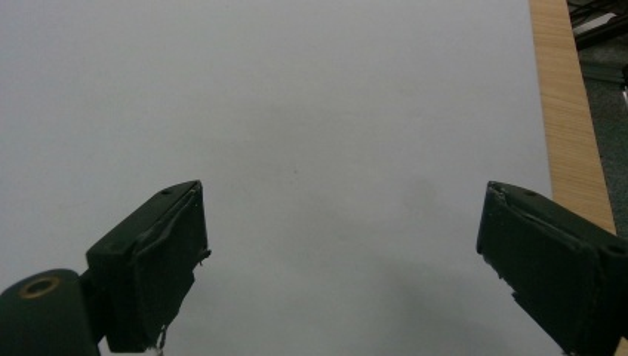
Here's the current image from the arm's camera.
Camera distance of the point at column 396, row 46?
It's 19.4 centimeters away.
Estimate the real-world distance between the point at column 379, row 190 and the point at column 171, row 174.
About 9.8 centimeters apart.
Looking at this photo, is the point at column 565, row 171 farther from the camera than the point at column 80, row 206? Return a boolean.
True
